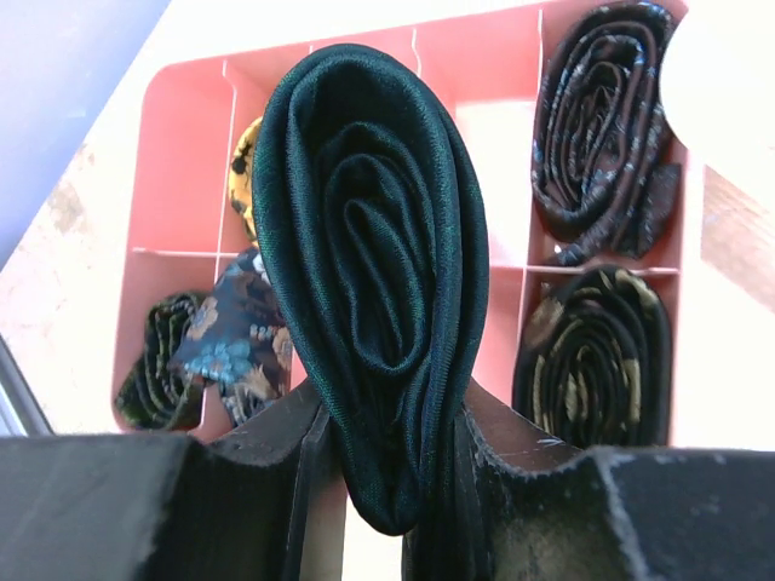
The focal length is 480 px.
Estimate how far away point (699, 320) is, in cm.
24.5
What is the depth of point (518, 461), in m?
0.06
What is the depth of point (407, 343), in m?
0.10
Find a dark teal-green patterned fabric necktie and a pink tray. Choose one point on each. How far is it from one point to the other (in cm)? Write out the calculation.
Dark teal-green patterned fabric necktie: pixel (369, 208), depth ~ 10.0 cm
Pink tray: pixel (187, 233), depth ~ 31.8 cm
Difference in the image plane ~ 13.7 cm
Depth difference = 31.8 - 10.0 = 21.8 cm
Straight-line distance = sqrt(difference in the image plane**2 + depth difference**2) = sqrt(13.7**2 + 21.8**2) = 25.7 cm
